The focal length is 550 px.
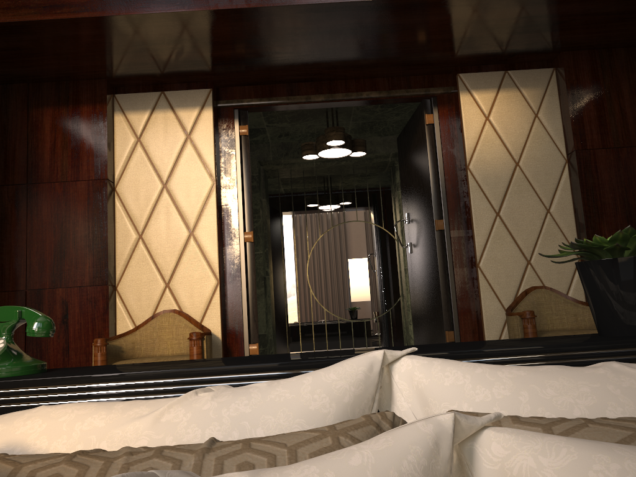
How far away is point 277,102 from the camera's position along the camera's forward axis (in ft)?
11.3

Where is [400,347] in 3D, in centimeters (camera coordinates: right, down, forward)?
(17, 22, 111)

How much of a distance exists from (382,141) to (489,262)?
2070mm

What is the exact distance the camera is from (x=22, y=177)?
316cm

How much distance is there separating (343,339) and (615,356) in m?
4.16

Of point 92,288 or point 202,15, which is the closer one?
point 202,15

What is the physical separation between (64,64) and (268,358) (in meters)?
2.68

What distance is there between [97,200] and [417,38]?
200 centimetres

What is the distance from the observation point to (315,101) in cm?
346

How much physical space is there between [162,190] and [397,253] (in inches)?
99.7

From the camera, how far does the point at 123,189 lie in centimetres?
325

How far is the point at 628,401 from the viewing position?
0.65 meters

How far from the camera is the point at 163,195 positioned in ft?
10.6

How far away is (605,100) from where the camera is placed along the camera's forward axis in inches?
127

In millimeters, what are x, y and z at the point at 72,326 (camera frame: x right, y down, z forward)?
(-1354, 486, 3044)

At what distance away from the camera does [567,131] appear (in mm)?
3256

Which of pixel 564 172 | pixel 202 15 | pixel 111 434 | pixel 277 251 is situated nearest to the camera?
pixel 111 434

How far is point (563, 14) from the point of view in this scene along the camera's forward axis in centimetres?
286

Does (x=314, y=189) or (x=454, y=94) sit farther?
(x=314, y=189)

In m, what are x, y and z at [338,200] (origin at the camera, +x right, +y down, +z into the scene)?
(0.19, -0.35, 5.20)

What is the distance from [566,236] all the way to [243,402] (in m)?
2.97

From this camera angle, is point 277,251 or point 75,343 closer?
point 75,343

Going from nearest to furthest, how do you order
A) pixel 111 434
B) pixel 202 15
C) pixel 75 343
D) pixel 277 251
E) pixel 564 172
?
pixel 111 434
pixel 202 15
pixel 75 343
pixel 564 172
pixel 277 251
